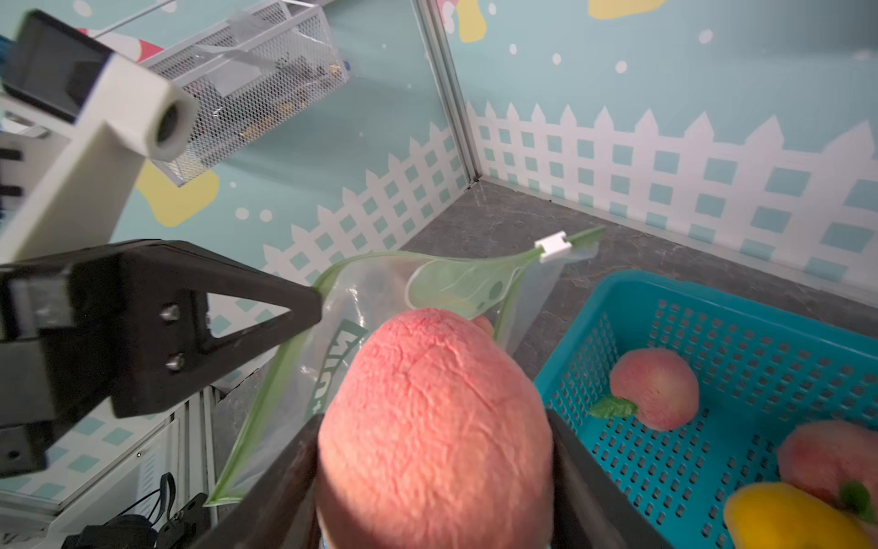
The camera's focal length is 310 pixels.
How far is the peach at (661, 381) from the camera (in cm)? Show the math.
True size ≈ 6.0 cm
Opposite edges: (637, 408), (683, 360)
Size in the image = √((683 − 637)² + (408 − 360)²) = 66 px
Depth = focal length × true size ÷ size in the image = 310 × 6.0 ÷ 66 = 28.2 cm
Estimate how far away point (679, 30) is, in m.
0.341
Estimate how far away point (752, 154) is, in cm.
35.7
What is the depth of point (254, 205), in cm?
53.9
